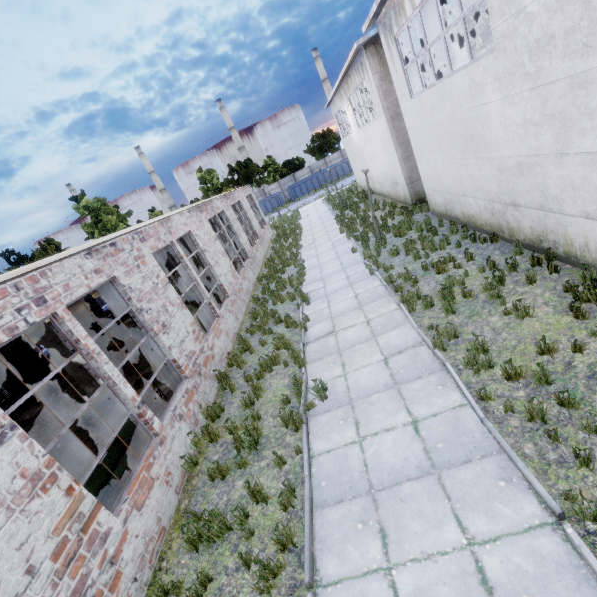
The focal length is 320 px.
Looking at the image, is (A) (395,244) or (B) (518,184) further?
(A) (395,244)

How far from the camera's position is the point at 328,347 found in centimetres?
897

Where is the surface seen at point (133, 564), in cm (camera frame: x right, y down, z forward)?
(-261, 421, 502)

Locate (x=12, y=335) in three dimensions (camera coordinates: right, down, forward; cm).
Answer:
(-423, 55, 474)

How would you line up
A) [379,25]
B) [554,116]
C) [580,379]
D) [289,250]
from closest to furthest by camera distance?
[580,379]
[554,116]
[379,25]
[289,250]

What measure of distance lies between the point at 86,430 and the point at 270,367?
7.15 metres

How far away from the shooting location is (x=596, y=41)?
16.2 feet

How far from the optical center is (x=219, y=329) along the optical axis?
11.5m

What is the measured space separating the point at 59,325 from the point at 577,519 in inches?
312

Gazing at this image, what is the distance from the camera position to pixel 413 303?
8758 mm

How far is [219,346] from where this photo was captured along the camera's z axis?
35.8 feet

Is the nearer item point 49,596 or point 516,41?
point 49,596

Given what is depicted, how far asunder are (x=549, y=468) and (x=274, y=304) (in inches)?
421

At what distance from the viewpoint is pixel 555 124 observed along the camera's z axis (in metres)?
6.29

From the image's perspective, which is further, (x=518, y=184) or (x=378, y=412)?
(x=518, y=184)

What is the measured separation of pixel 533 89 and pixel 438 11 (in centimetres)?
409

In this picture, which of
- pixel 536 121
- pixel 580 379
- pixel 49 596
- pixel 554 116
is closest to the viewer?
pixel 49 596

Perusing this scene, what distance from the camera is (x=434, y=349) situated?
6788mm

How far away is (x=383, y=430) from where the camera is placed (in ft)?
18.8

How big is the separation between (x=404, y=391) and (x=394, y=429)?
920mm

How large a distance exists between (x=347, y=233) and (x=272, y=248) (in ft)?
26.9

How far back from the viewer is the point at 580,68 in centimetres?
535

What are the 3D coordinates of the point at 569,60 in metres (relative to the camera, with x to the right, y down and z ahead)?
(4.62, -4.06, 5.48)
